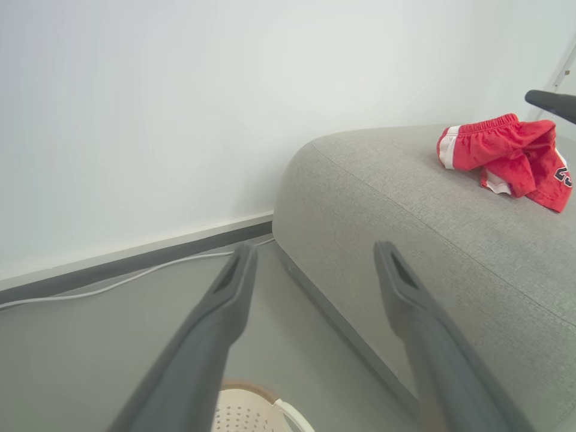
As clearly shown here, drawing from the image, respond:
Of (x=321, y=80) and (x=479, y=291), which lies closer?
(x=479, y=291)

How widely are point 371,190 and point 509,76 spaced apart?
1.095 m

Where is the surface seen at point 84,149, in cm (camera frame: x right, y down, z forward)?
(-32.5, -10.8, 50.5)

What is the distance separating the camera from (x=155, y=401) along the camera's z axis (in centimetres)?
5.7

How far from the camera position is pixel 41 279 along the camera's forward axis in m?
0.583

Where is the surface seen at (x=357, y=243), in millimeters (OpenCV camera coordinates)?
(106, 41, 433)

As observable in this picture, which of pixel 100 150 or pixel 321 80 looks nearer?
pixel 100 150

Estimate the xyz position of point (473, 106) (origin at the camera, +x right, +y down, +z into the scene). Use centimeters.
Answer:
(70.8, -42.3, 105.4)

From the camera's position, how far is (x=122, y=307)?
59.0 centimetres

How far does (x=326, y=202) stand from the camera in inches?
19.06

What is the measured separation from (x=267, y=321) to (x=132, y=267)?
317 millimetres

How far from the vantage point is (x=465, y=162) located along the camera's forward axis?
0.411 m

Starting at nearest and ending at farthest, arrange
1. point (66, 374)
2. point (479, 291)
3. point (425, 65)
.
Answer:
1. point (479, 291)
2. point (66, 374)
3. point (425, 65)

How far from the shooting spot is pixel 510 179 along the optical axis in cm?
37.1

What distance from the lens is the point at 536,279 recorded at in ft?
0.924

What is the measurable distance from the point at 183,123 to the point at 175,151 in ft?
0.188

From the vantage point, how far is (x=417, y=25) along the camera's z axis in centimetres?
68.1

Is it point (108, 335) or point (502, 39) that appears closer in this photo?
point (108, 335)

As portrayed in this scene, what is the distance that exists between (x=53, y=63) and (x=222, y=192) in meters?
0.362

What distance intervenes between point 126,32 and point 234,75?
174 millimetres

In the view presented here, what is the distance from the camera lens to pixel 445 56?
0.798 m

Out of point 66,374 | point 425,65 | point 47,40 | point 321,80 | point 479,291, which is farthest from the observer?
point 425,65

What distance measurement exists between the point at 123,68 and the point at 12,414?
0.528m
